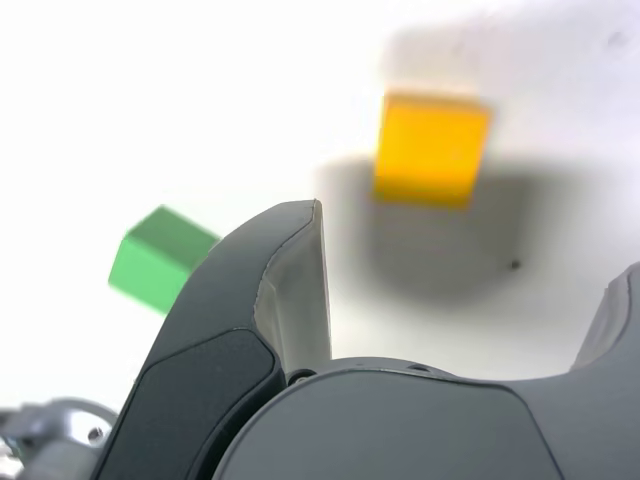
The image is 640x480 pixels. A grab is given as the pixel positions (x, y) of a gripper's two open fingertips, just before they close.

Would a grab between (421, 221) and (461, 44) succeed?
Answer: Yes

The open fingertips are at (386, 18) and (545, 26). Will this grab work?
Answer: No

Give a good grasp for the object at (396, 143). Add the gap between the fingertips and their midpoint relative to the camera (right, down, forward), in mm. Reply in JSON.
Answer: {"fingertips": [[353, 137], [489, 146]], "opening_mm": 62, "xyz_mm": [48, -46, 182]}

